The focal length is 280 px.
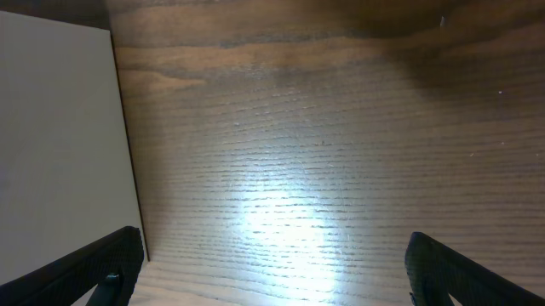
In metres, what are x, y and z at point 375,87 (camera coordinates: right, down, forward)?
(0.061, -0.037, 0.159)

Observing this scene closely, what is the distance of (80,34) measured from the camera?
170 mm

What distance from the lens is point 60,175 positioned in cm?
15.6

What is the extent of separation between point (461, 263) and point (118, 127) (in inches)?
8.36

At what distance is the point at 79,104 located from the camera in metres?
0.171

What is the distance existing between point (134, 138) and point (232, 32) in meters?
0.107

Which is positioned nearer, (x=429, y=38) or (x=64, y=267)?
(x=64, y=267)

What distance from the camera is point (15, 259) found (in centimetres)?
14.2

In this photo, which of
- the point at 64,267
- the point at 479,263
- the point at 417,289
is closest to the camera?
the point at 64,267

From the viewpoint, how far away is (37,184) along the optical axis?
14.4cm

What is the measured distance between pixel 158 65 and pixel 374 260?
19.8cm

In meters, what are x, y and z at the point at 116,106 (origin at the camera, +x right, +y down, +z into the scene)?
(-0.111, -0.033, 0.199)

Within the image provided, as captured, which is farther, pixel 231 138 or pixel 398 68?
pixel 231 138

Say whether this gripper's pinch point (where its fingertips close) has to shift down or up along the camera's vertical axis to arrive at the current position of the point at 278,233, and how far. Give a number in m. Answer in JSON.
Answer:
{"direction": "down", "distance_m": 0.024}

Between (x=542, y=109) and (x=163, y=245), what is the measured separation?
26.5 cm

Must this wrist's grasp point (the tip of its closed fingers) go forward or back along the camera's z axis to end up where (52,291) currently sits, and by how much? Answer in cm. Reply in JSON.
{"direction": "back", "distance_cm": 3.8}

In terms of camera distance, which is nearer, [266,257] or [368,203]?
[368,203]

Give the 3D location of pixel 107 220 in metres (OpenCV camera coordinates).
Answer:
(-0.110, 0.047, 0.186)

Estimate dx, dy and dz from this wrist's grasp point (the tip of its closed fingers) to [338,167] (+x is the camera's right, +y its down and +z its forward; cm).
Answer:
(4.4, -2.5, 8.2)

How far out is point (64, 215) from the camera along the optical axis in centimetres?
15.6

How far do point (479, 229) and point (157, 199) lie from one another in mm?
222

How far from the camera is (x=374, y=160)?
0.170 meters

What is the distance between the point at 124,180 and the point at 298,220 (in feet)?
0.436

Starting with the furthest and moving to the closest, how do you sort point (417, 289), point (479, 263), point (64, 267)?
point (479, 263) → point (417, 289) → point (64, 267)

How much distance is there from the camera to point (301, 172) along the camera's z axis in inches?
7.21

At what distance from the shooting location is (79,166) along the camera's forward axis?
0.552 ft

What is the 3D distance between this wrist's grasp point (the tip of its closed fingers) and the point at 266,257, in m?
0.122
